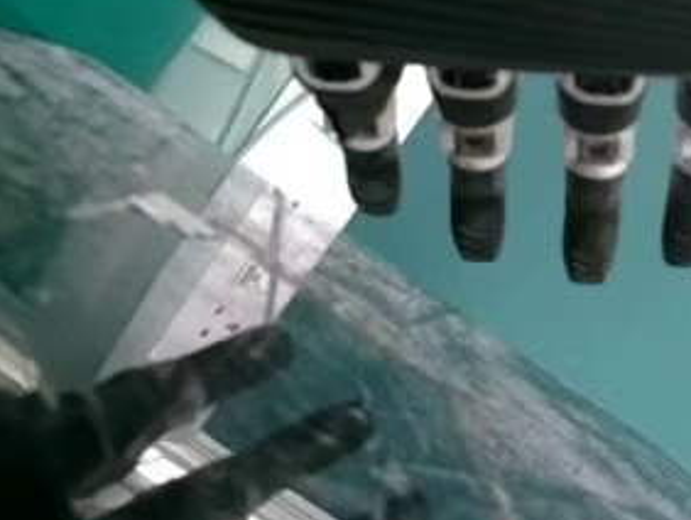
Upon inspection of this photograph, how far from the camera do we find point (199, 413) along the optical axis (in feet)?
0.377

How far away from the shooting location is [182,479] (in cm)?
9.6

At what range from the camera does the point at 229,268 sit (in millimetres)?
186

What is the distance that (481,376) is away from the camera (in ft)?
0.795

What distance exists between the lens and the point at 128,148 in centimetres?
22.9

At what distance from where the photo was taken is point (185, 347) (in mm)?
132

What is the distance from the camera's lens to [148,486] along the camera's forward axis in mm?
90

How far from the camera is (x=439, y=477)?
147mm
